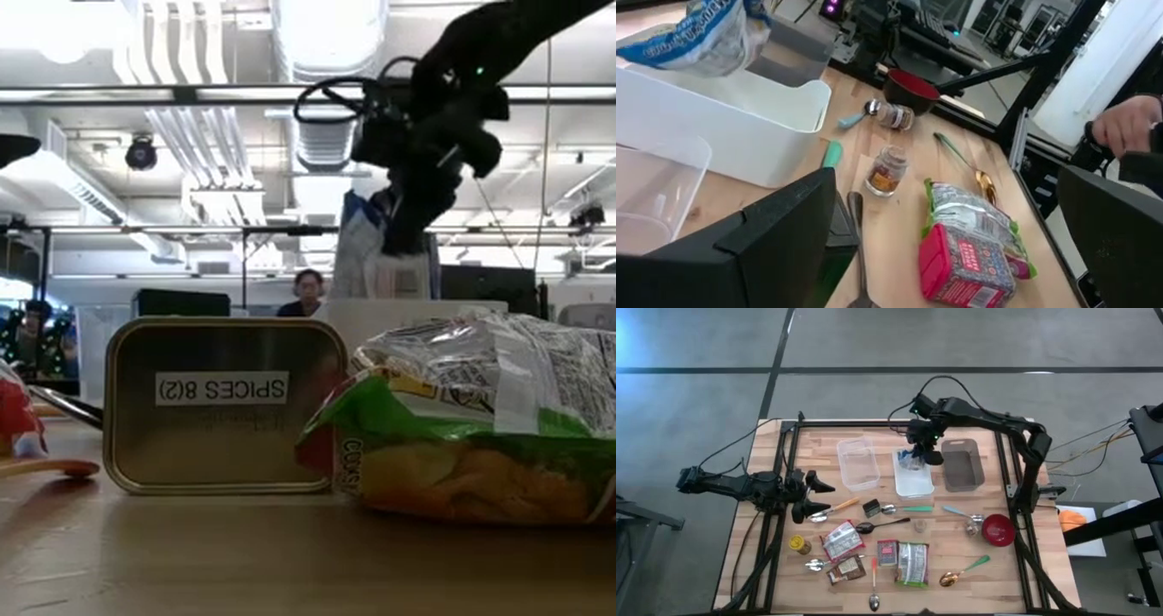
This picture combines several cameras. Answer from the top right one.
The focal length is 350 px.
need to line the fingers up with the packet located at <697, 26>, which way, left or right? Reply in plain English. left
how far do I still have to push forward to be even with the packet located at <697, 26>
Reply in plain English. 0.206m forward.
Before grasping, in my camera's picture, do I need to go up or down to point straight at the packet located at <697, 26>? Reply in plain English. Should be up.
